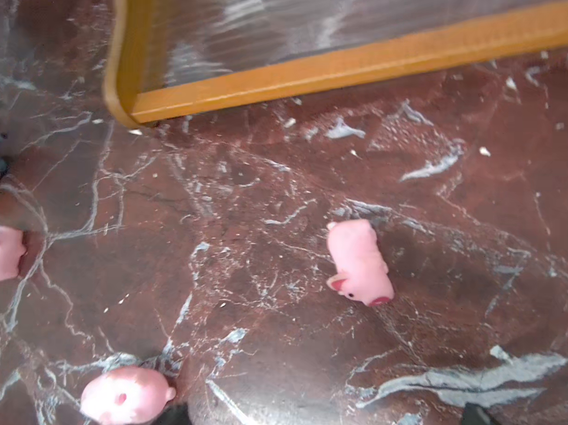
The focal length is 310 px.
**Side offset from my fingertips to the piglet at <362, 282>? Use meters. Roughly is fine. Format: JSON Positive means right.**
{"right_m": 0.02}

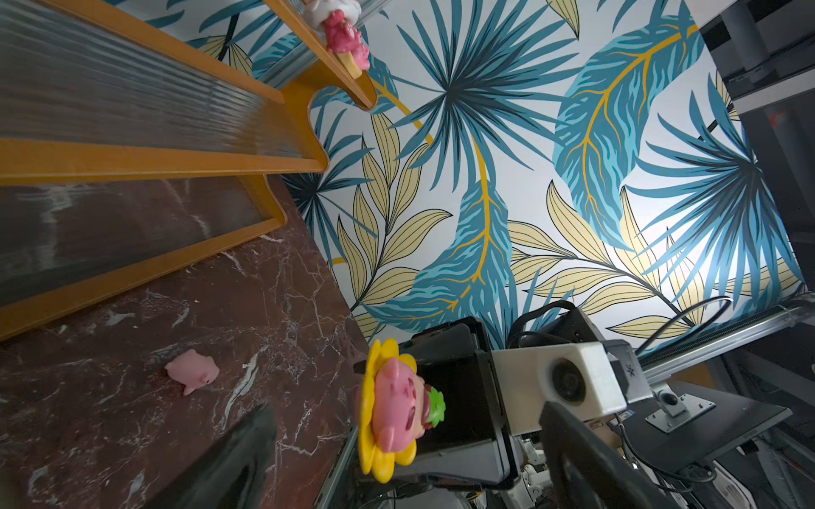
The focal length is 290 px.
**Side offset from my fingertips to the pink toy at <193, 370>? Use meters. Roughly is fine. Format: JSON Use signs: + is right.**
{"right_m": -0.23}

